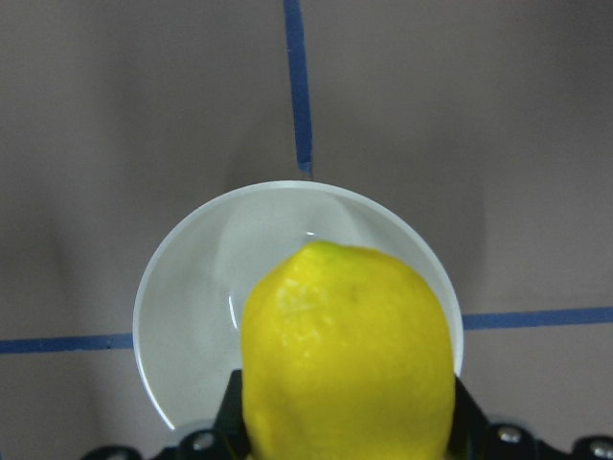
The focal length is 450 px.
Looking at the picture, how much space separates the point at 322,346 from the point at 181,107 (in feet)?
0.60

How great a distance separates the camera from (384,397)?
12.8cm

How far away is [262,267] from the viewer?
0.26 metres

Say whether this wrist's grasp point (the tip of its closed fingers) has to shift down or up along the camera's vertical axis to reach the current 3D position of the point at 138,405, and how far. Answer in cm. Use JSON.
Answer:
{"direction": "down", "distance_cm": 6.0}

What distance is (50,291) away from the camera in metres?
0.29

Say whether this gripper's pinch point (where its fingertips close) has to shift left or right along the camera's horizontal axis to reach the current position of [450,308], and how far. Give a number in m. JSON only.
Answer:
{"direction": "right", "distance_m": 0.055}

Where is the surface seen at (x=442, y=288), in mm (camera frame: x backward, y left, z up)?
(-210, -63, -28)

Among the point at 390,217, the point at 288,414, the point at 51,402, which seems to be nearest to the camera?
the point at 288,414

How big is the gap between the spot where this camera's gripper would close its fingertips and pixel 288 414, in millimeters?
37

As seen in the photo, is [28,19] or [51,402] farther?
[51,402]

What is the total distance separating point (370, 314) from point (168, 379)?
0.480 feet

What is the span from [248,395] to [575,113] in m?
0.23

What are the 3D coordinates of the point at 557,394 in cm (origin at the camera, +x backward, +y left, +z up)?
(-27.2, -15.3, -10.1)

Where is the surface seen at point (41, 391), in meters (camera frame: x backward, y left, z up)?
(-0.302, 0.182, -0.110)

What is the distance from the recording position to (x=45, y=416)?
30.6cm

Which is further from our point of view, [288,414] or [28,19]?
[28,19]

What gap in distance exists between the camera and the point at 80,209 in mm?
275

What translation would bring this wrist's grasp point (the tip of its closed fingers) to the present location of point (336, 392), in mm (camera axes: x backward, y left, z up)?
(33, 4, 11)

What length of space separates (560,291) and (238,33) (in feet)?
0.78

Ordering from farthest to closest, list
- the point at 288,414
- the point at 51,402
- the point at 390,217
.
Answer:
the point at 51,402
the point at 390,217
the point at 288,414

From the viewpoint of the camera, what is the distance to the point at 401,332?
128mm

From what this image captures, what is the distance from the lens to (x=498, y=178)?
25.1cm

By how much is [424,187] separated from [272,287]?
14.6 cm

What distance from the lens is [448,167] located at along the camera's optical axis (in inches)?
9.91

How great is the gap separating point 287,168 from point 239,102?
4.6cm

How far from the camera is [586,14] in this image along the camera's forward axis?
231mm

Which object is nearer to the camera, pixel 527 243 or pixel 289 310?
pixel 289 310
